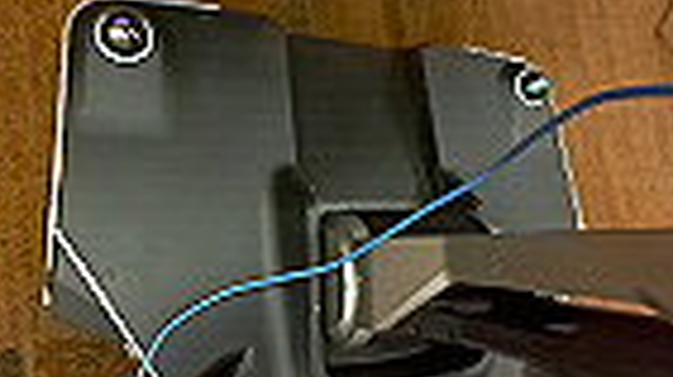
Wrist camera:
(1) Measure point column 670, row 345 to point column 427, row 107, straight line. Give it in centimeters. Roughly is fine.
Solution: Around 40 cm
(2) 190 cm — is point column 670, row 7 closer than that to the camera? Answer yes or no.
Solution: Yes
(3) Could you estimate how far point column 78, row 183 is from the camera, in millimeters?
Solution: Around 376 mm
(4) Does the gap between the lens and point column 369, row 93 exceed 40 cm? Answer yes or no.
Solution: Yes
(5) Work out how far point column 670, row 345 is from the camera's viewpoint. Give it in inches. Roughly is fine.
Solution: Around 8 in
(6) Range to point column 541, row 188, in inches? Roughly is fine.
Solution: Around 24 in
